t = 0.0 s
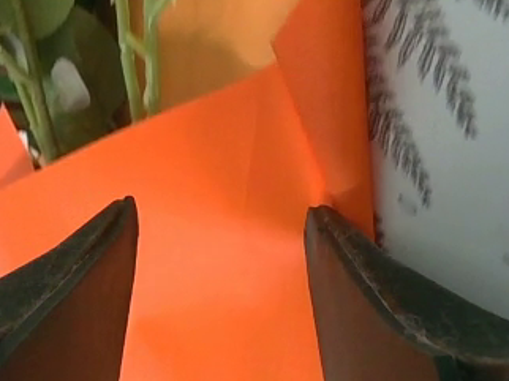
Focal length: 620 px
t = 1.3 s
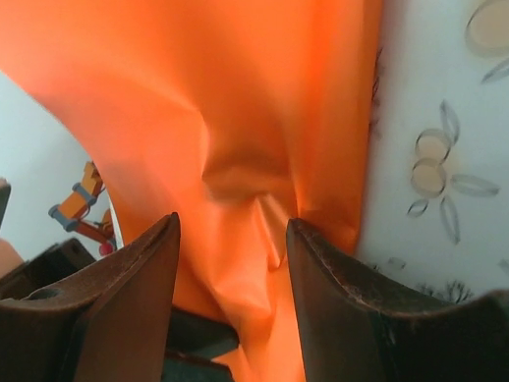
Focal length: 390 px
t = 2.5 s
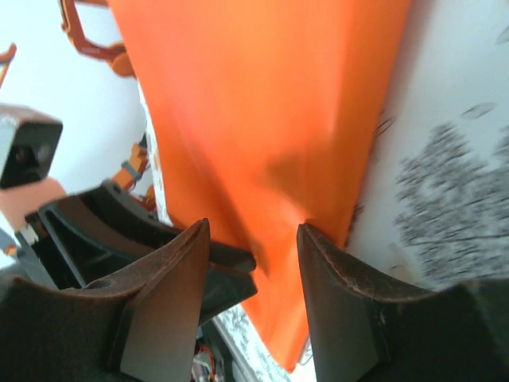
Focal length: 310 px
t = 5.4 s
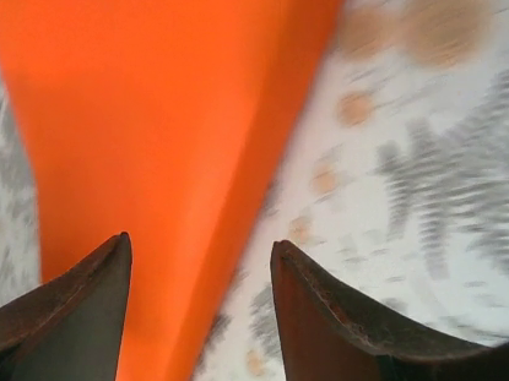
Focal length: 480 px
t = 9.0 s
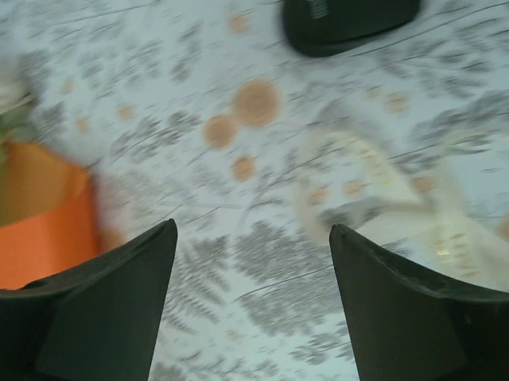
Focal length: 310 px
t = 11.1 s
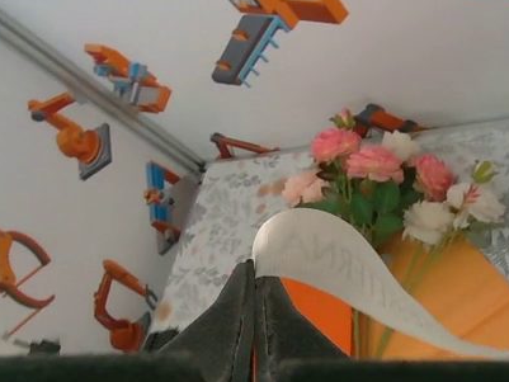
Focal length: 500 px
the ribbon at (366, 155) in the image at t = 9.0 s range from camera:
9.3 inches
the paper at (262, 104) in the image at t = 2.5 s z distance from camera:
5.9 inches
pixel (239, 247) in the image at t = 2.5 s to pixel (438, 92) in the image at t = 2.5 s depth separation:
4.4 inches
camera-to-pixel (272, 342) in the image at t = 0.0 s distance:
6.6 inches
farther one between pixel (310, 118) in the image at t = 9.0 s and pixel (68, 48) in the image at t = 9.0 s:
Pixel (68, 48) in the image at t = 9.0 s
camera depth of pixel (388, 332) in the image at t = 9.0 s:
3.3 inches
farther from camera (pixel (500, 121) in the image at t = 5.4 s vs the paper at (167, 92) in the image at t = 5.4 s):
The paper at (167, 92) in the image at t = 5.4 s
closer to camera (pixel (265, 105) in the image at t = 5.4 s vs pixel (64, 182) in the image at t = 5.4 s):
Pixel (265, 105) in the image at t = 5.4 s
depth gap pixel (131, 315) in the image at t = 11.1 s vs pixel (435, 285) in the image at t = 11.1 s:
14.7 inches
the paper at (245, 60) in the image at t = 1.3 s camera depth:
5.2 inches
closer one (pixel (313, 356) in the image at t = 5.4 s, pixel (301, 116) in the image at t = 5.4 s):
Pixel (313, 356) in the image at t = 5.4 s
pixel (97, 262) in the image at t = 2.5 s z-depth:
6.6 inches
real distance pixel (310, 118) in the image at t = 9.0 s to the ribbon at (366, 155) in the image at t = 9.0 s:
2.0 inches
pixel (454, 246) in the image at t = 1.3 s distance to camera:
3.8 inches
